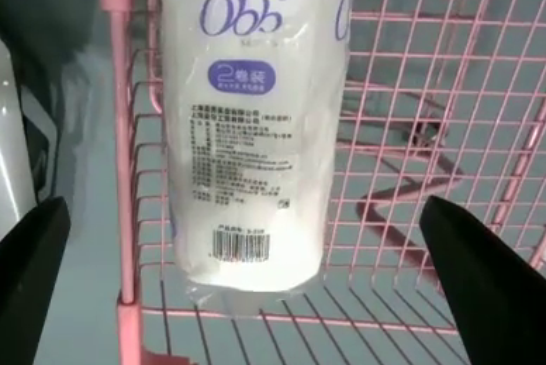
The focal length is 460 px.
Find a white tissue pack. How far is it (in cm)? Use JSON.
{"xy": [254, 27], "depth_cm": 16.7}
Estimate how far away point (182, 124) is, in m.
0.195
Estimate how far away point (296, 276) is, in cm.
22.8
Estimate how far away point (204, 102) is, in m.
0.186
